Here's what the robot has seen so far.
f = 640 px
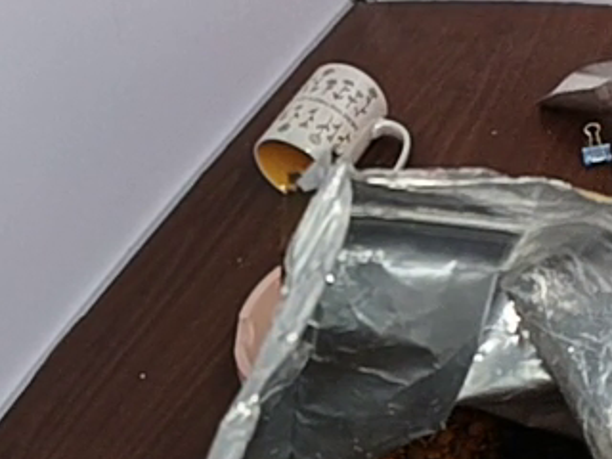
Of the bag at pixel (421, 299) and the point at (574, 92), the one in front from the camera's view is the bag at pixel (421, 299).
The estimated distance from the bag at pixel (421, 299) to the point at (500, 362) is 47 millimeters.
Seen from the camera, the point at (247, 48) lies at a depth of 807 millimeters.
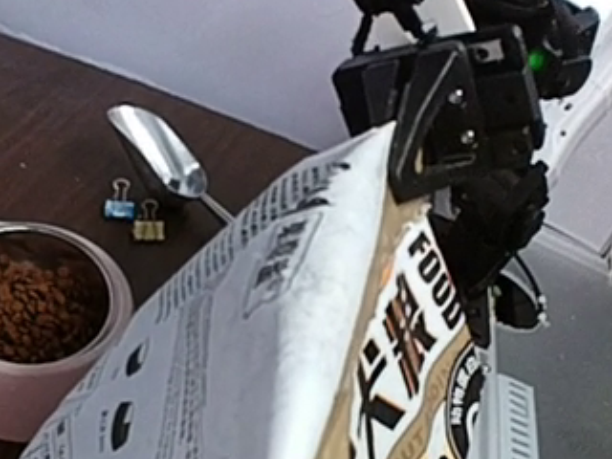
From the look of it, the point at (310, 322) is 137 millimeters from the camera.
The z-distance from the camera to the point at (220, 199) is 625 millimeters.
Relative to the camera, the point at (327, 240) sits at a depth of 166 millimeters.
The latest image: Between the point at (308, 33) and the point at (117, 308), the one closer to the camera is the point at (117, 308).
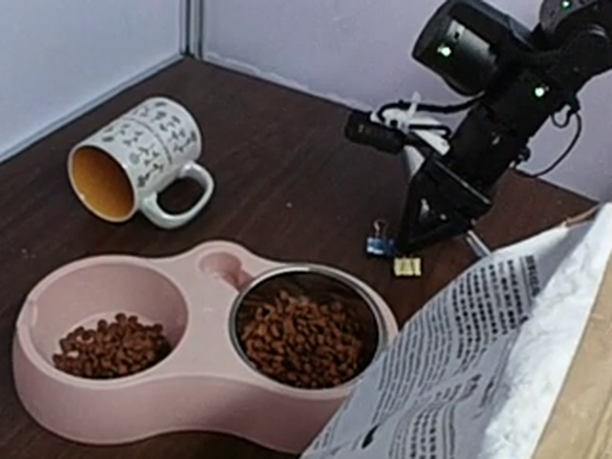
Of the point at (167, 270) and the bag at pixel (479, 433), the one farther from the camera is the point at (167, 270).
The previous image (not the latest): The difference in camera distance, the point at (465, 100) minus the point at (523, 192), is -254 millimeters.
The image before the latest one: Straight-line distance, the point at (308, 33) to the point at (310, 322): 672 millimeters.
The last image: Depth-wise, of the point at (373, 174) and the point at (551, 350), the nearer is the point at (551, 350).
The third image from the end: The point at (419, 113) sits 667 millimeters from the camera.
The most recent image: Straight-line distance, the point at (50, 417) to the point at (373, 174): 460 millimeters.
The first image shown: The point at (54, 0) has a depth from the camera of 600 millimeters.
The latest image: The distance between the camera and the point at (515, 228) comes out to 697 millimeters.
